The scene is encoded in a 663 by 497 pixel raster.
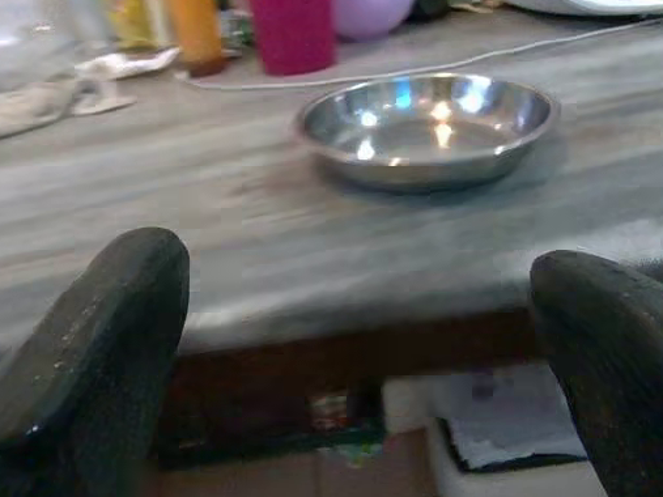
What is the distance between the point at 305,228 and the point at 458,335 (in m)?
0.104

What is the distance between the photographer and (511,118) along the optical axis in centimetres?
32.9

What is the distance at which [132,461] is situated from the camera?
0.250 ft

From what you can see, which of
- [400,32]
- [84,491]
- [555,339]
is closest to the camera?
[84,491]

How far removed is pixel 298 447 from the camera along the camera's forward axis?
38.97 inches

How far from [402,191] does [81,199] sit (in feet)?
0.728

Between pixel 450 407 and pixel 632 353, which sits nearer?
pixel 632 353

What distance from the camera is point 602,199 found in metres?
0.279

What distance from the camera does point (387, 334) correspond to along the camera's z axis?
0.757 ft

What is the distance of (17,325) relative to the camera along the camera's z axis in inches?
9.88

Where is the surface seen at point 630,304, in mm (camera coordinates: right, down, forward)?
(42, 8, 74)

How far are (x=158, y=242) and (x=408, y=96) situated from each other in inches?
12.15

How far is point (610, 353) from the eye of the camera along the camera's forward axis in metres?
0.076

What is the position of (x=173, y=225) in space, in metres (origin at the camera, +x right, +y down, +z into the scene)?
(-0.095, -0.014, 0.313)

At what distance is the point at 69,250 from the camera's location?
304 mm

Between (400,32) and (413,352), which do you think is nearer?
(413,352)

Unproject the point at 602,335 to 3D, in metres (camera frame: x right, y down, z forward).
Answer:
(0.040, 0.013, 0.077)

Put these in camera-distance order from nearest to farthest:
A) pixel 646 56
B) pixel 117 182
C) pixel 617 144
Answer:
pixel 617 144 < pixel 117 182 < pixel 646 56

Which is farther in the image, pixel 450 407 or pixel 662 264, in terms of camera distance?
pixel 450 407

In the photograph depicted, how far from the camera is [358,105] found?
1.194 ft

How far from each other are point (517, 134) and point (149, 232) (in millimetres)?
280

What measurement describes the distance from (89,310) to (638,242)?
249mm

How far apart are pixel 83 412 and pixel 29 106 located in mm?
543
